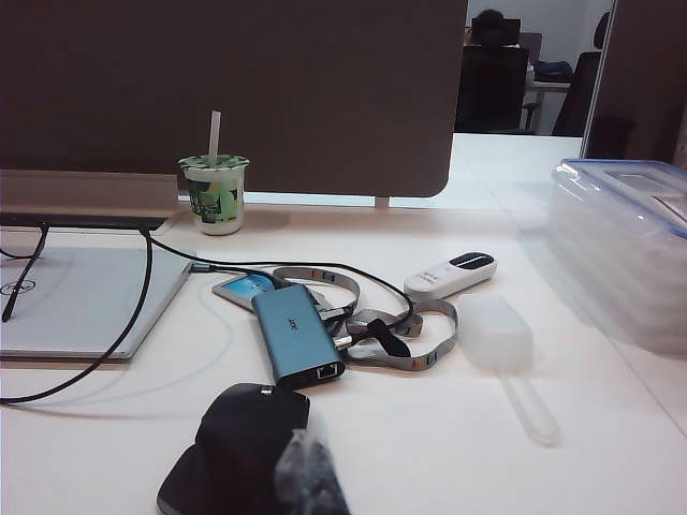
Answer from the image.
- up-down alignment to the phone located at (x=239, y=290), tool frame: 21.9cm down.
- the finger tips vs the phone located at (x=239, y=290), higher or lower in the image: Lower.
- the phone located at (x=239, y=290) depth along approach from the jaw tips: 35.7cm.
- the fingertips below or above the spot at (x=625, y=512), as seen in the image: Above.
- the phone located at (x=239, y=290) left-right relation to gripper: Left.
